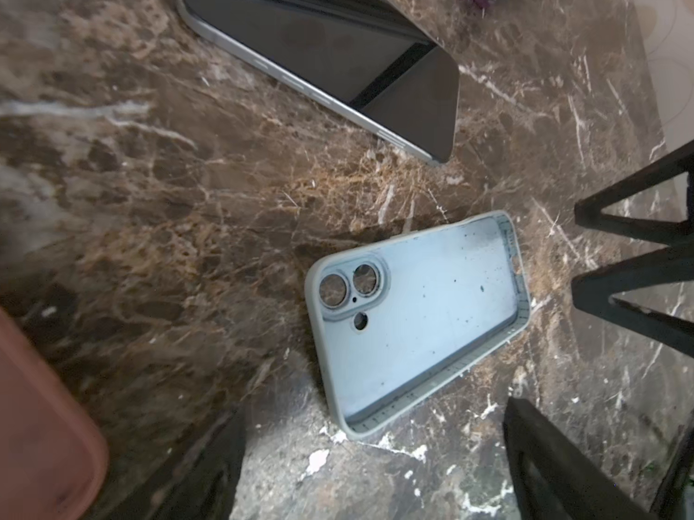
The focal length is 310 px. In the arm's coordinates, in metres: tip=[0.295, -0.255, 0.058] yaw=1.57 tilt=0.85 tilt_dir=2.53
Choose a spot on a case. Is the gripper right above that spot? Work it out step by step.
Case: pixel (418, 320)
Spot straight below the gripper: (311, 390)
Error right in the picture ≈ 0.057 m
Error up in the picture ≈ 0.026 m
Picture right, in the arm's axes = (cos(yaw), sin(yaw)) = (cos(1.57), sin(1.57)) = (0.001, 1.000)
Picture up, in the arm's axes = (-sin(yaw), cos(yaw)) = (-1.000, 0.001)
Move = error right × picture right + error up × picture up = 0.057 × (0.001, 1.000) + 0.026 × (-1.000, 0.001) = (-0.026, 0.057) m
New position = tip + move = (0.295, -0.255) + (-0.026, 0.057) = (0.269, -0.198) m
Distance to move = √((-0.026)² + 0.057²) = 0.063 m
Lined up (within 0.02 m)? 0.063 ≥ 0.02, so no
